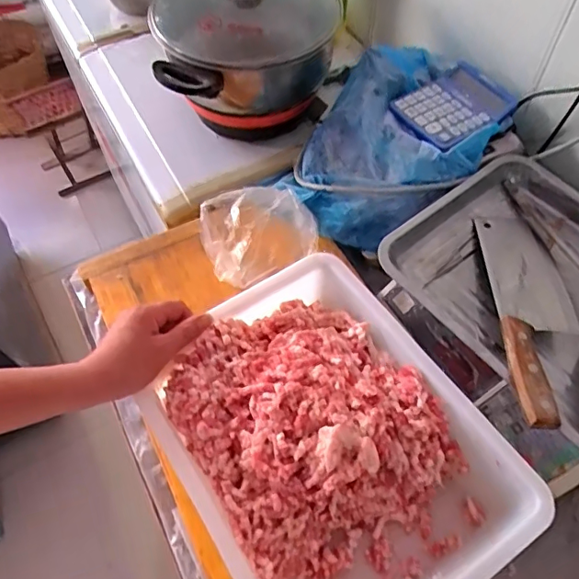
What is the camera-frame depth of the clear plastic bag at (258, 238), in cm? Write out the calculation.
Opposite edges: (207, 256), (306, 207)
Real size across the view ≈ 15.9 cm
Size in the image = √((306 - 207)² + (256 - 207)²) = 110 px
Focal length ≈ 510 px
Distance = focal length · real size / size in the image = 510 · 15.9 / 110 = 73.7 cm
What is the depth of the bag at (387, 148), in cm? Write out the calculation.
Opposite edges: (451, 64), (332, 239)
Real size across the view ≈ 32.2 cm
Size in the image = √((451 - 332)² + (239 - 64)²) = 212 px
Distance = focal length · real size / size in the image = 510 · 32.2 / 212 = 77.5 cm
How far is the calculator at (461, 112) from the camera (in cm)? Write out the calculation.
Opposite edges: (390, 107), (517, 102)
Real size across the view ≈ 18.1 cm
Size in the image = √((517 - 390)² + (107 - 102)²) = 127 px
Distance = focal length · real size / size in the image = 510 · 18.1 / 127 = 72.7 cm
